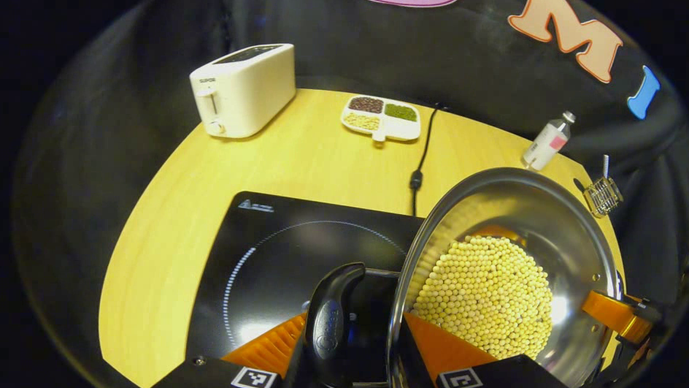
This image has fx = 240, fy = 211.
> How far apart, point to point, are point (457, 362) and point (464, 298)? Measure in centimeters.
It's about 11.1 cm.
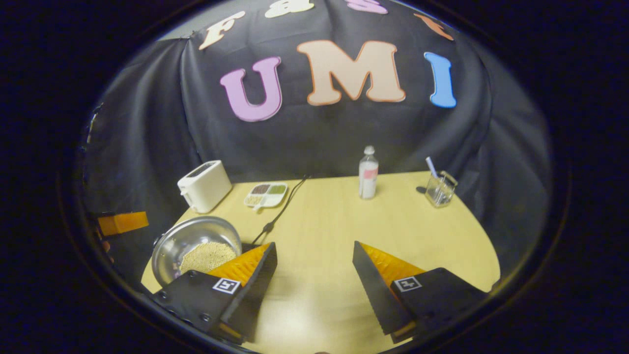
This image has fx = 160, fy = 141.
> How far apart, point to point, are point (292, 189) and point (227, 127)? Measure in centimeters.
It's about 43.4 cm.
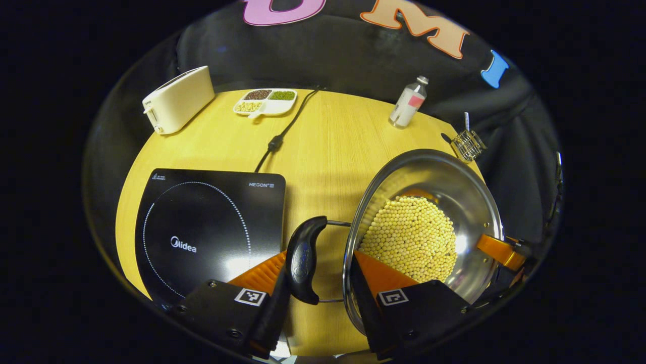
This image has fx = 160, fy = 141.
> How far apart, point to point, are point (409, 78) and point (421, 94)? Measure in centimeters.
It's about 13.7 cm.
